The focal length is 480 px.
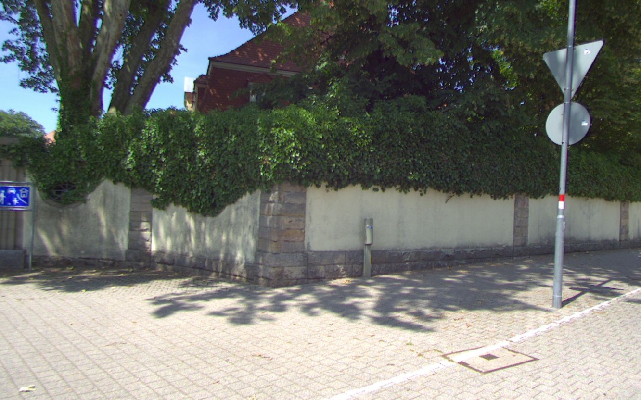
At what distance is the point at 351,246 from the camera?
898cm

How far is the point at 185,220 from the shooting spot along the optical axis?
10239 mm

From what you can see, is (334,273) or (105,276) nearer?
(334,273)

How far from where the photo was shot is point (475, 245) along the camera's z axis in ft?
35.3

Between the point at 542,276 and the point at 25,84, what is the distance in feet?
62.9

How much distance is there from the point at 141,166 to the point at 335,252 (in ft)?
15.5

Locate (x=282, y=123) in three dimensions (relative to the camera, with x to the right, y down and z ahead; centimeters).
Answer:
(-66, -126, 823)

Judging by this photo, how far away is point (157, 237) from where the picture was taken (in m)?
10.6

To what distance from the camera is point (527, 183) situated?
11.3 m

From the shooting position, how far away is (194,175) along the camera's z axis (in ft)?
32.0

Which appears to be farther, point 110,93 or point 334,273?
point 110,93

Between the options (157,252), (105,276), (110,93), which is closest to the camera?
(105,276)

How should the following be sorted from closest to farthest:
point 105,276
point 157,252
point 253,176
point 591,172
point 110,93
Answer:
point 253,176 → point 105,276 → point 157,252 → point 591,172 → point 110,93

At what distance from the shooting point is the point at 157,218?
34.8 feet

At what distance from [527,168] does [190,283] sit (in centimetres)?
801

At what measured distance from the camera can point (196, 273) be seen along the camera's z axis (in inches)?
388

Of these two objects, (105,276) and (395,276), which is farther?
(105,276)

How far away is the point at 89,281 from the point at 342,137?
5265mm

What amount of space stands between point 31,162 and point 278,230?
6.57m

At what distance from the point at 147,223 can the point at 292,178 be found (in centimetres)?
420

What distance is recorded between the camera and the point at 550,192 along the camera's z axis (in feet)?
40.7

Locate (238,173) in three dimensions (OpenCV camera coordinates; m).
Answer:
(-1.52, -0.47, 9.00)

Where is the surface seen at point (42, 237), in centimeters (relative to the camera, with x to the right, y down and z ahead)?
(-635, 84, 1108)
